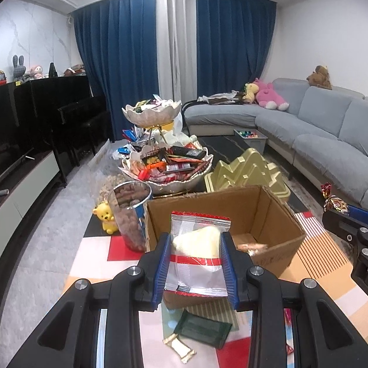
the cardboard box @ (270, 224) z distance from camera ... 0.3m.
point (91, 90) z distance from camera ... 2.2m.
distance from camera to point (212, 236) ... 0.1m.
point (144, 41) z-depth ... 1.9m.
